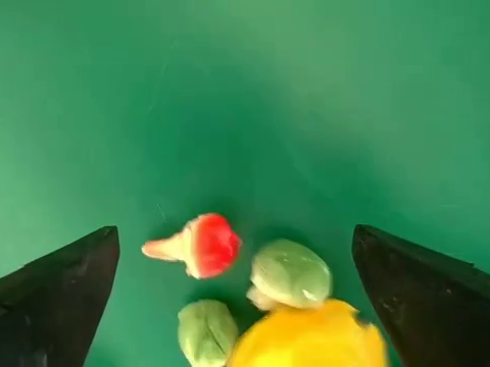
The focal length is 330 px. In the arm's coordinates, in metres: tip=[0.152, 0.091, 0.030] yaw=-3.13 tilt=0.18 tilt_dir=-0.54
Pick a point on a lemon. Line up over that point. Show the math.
Lemon: pixel (312, 336)
Where the gripper would land: (246, 208)
Error right in the image ≈ 0.024 m
Error up in the image ≈ -0.028 m
Image right, in the arm's axes = (cos(yaw), sin(yaw)) = (cos(-3.13), sin(-3.13)) = (-1.000, -0.012)
Image up, in the arm's axes = (-sin(yaw), cos(yaw)) = (0.012, -1.000)
Move = error right × image right + error up × image up = 0.024 × (-1.000, -0.012) + (-0.028) × (0.012, -1.000) = (-0.024, 0.028) m
Target = tip + move = (0.152, 0.091) + (-0.024, 0.028) = (0.128, 0.119) m
Length of the move = √((-0.024)² + 0.028²) = 0.037 m
Lined up before moving (within 0.02 m)? 0.037 ≥ 0.02, so no
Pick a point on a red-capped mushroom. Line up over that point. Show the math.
Red-capped mushroom: pixel (195, 245)
Where the gripper would land: (246, 208)
Error right in the image ≈ -0.018 m
Error up in the image ≈ -0.010 m
Image right, in the arm's axes = (cos(yaw), sin(yaw)) = (cos(-3.13), sin(-3.13)) = (-1.000, -0.012)
Image up, in the arm's axes = (-sin(yaw), cos(yaw)) = (0.012, -1.000)
Move = error right × image right + error up × image up = -0.018 × (-1.000, -0.012) + (-0.010) × (0.012, -1.000) = (0.018, 0.010) m
Target = tip + move = (0.152, 0.091) + (0.018, 0.010) = (0.170, 0.101) m
Length of the move = √(0.018² + 0.010²) = 0.021 m
Lined up before moving (within 0.02 m)? 0.021 ≥ 0.02, so no
